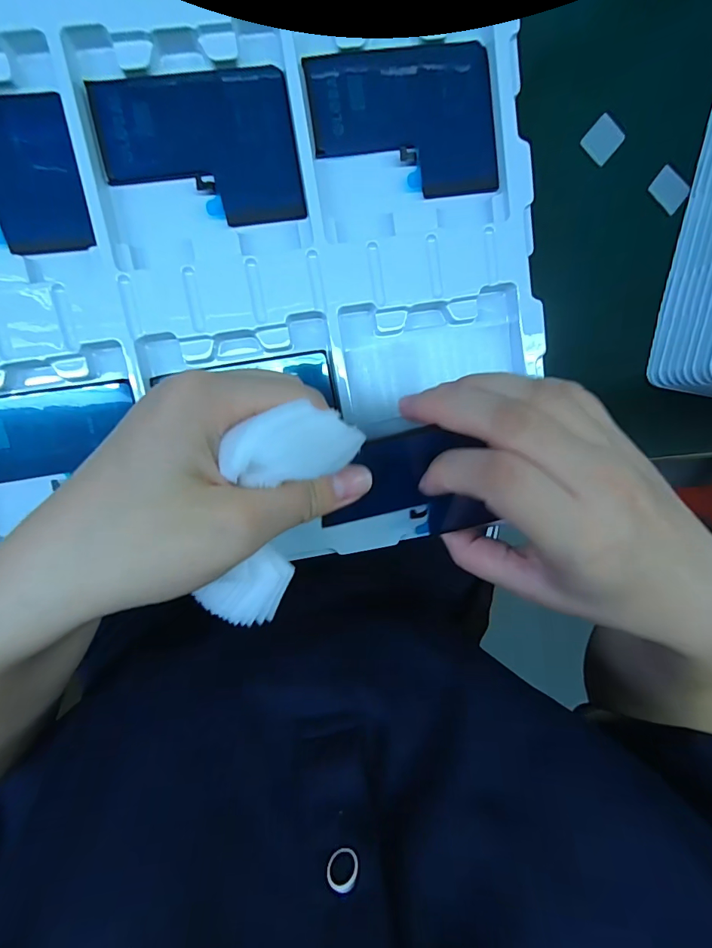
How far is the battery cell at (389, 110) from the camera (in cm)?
20.9
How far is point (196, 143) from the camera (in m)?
0.199
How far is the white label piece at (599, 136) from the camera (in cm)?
26.3
